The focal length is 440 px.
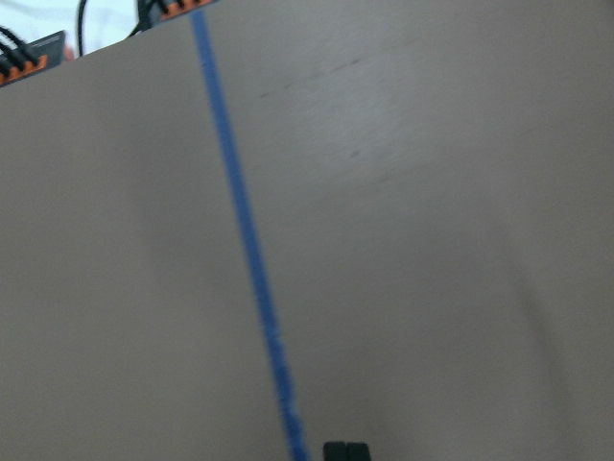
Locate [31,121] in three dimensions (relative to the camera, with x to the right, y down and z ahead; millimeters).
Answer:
(-192, -75, 307)

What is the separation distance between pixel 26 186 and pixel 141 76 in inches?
4.23

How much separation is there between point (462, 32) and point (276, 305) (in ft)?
0.660

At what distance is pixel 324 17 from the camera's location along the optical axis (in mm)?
290

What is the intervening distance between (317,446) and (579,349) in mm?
150

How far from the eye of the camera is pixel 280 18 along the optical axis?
29.5 centimetres

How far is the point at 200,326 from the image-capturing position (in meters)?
0.264

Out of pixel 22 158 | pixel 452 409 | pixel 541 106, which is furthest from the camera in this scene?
pixel 22 158

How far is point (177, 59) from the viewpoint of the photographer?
0.302 metres

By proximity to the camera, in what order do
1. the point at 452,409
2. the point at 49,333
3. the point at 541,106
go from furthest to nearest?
the point at 49,333 → the point at 541,106 → the point at 452,409

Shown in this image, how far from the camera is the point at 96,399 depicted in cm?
27.0

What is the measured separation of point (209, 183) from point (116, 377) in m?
0.131

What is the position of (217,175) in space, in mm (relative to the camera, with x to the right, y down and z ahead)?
(-58, -34, 281)

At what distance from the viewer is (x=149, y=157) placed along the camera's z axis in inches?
11.39

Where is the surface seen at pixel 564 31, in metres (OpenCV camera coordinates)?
(0.152, -0.117, 0.262)

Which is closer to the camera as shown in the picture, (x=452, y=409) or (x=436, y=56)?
(x=452, y=409)

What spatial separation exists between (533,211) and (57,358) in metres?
0.299

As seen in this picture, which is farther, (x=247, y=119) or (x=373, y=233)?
(x=247, y=119)

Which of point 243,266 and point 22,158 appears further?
point 22,158

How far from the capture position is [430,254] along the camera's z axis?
251mm

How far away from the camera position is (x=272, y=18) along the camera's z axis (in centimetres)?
29.6

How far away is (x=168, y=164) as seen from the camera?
0.286 metres

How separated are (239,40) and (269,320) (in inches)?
7.30
